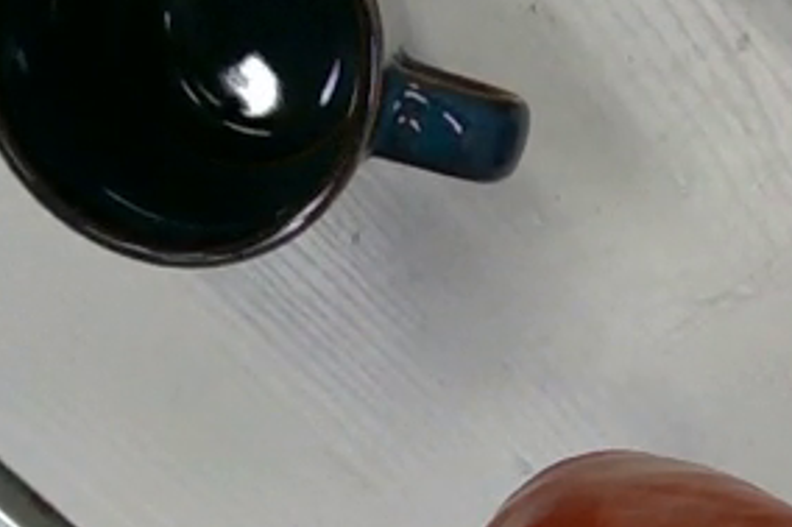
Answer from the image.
Operator: which one is shorter in length in real life, the blue handle or the dark mug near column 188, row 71?
Robot: the blue handle
Operator: Relative position in the image: is the blue handle right or left of the dark mug?
Robot: right
